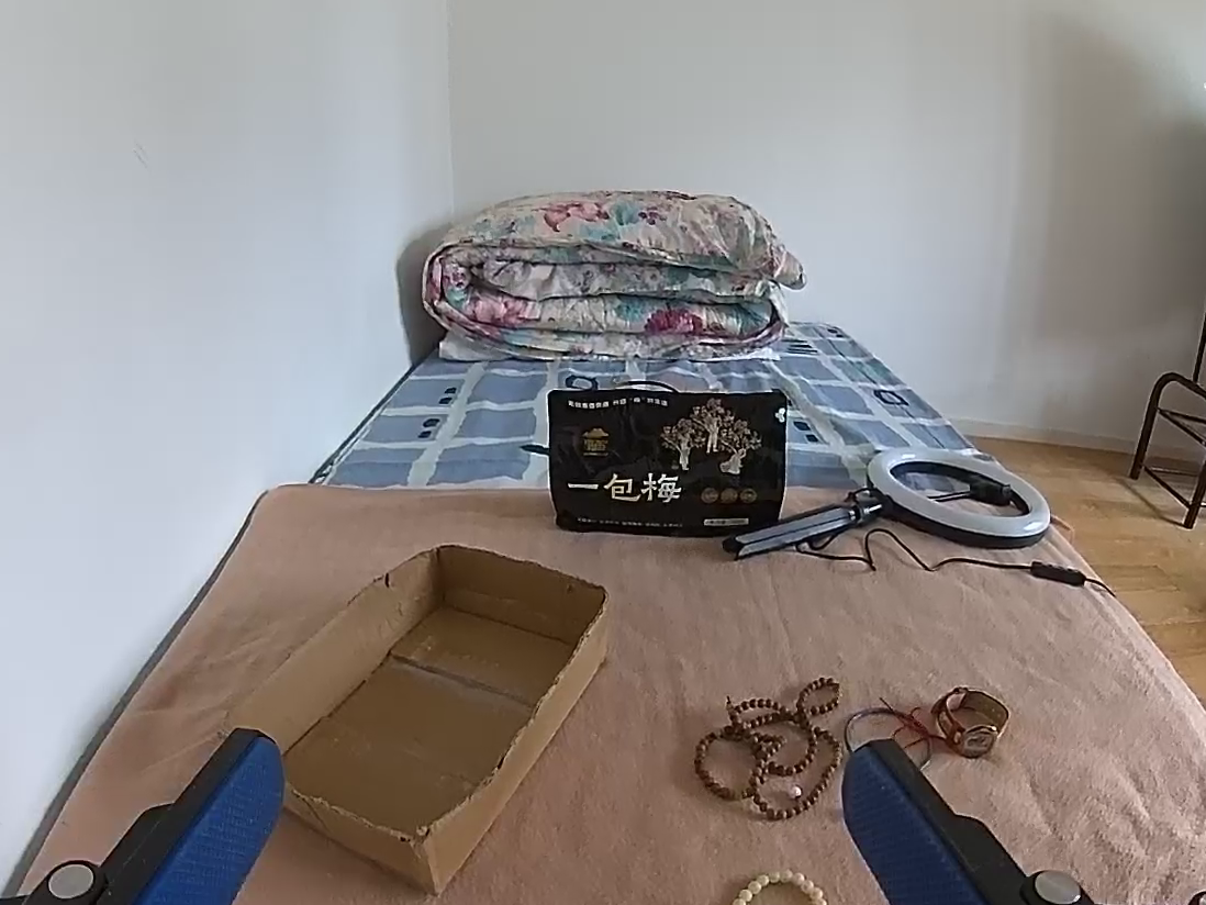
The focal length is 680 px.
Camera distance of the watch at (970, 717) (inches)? 17.6
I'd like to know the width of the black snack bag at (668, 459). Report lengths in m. 0.151
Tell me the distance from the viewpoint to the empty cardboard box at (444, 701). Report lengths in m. 0.489
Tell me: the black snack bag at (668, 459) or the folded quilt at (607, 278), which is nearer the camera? black snack bag
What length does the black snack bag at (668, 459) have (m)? 0.241
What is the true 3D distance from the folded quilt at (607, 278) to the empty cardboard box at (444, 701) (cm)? 100.0
